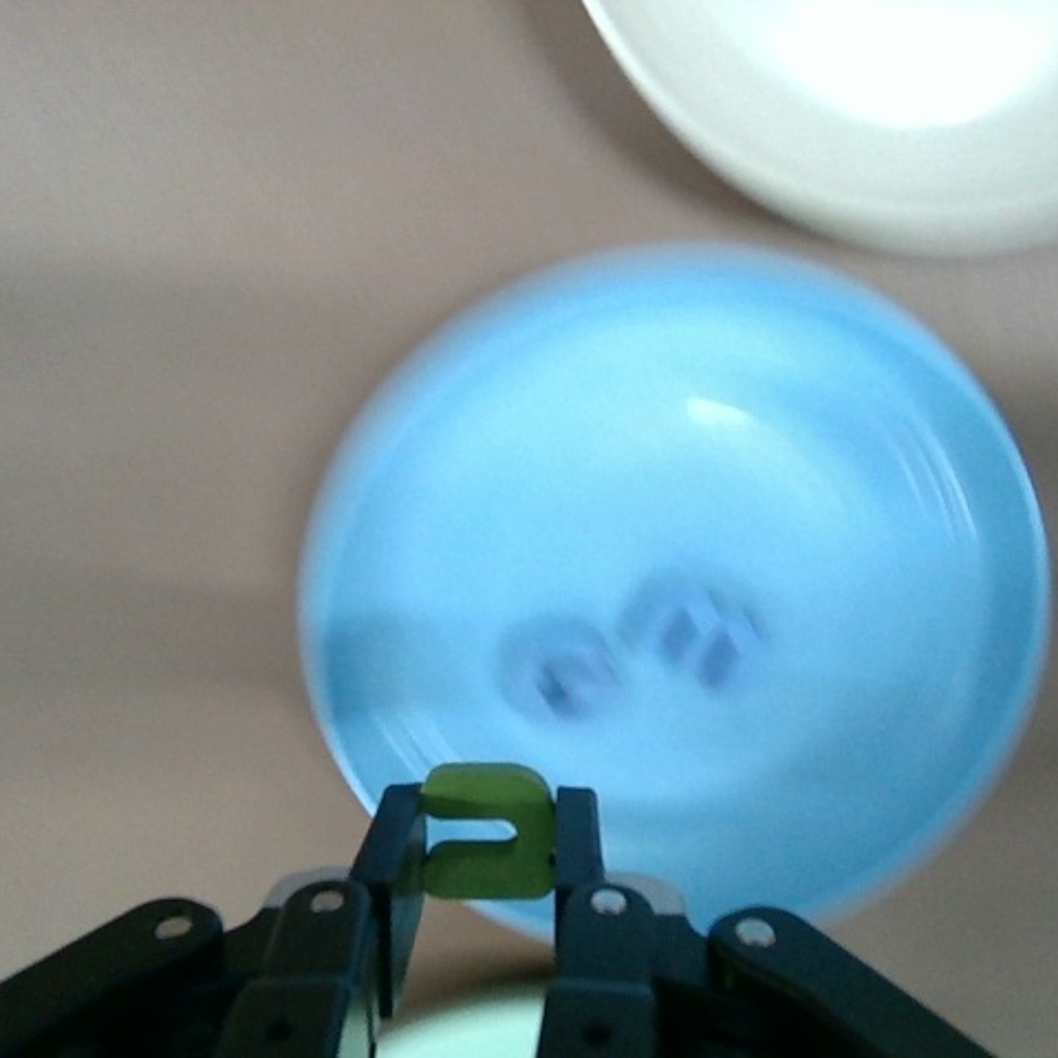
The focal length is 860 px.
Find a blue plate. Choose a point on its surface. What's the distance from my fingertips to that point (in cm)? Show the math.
Where the fingertips would meet: pixel (489, 861), depth ≈ 16.4 cm
Blue plate: pixel (679, 538), depth ≈ 24.1 cm
Forward = object depth − fingertip depth = 24.1 − 16.4 = 7.7 cm
Right of the fingertips ≈ 4.9 cm
Down from the fingertips ≈ -6.2 cm
Straight-line distance = √(forward² + right² + down²) = √(7.7² + 4.9² + (-6.2)²) = 11.0 cm
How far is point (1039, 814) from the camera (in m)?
0.278
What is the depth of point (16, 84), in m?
0.208
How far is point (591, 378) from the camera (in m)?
0.228
